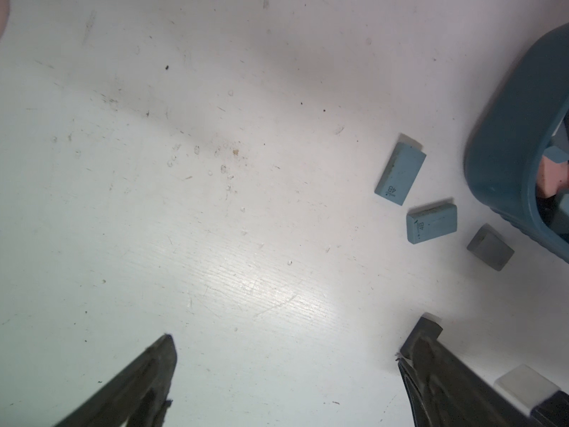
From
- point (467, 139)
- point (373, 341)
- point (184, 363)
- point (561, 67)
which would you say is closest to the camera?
point (561, 67)

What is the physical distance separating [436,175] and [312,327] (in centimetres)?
17.5

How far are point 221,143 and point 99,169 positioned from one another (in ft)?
0.278

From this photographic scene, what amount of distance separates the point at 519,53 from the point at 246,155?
239 millimetres

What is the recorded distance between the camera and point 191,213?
18.9 cm

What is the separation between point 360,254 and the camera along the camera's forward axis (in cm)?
21.8

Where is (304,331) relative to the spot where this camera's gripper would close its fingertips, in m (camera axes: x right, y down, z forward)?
(0.015, 0.057, 0.137)

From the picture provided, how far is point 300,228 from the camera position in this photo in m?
0.204

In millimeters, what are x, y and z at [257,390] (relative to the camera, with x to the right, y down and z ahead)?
(-27, 166, 244)

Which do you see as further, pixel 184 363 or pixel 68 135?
pixel 184 363

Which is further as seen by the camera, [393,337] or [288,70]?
[393,337]

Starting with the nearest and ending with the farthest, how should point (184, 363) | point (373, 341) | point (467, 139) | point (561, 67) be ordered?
point (561, 67) → point (467, 139) → point (184, 363) → point (373, 341)

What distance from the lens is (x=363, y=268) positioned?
22.2 cm

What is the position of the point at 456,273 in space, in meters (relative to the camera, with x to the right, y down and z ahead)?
(0.179, 0.058, 0.240)

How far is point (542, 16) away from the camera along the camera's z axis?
182 mm

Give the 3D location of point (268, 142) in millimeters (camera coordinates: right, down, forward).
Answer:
(-12, -50, 182)

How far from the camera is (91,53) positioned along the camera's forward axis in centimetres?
15.5

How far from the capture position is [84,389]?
0.713ft

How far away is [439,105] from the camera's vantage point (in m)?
0.191

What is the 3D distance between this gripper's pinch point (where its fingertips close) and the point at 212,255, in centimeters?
12.4

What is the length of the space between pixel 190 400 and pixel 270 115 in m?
0.256

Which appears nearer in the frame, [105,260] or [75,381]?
[105,260]

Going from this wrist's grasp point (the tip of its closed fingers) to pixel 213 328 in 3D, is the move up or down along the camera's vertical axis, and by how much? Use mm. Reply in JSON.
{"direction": "down", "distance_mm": 47}

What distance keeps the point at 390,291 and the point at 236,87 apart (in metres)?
0.219

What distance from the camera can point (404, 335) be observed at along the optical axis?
0.826ft

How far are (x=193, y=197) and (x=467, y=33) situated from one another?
24.4cm

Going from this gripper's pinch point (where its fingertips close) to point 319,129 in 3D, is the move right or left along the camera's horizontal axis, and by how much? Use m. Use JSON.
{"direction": "right", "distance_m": 0.023}
